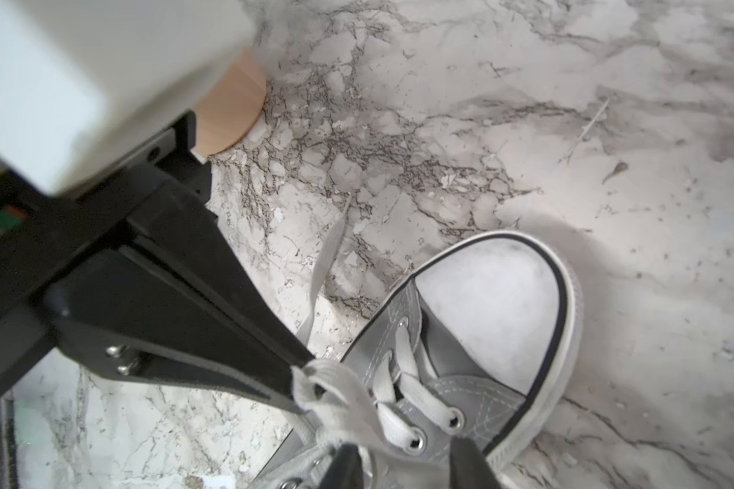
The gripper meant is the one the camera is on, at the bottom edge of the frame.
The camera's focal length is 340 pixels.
how far is the sneaker at [458, 363] off the gripper centerline, left or right?
A: 23mm right B: 23mm left
Answer: A: 23mm right
Depth estimate for the sneaker at [458, 363], please.
A: 137mm B: 40mm C: 22mm D: 74mm
Answer: A: 137mm
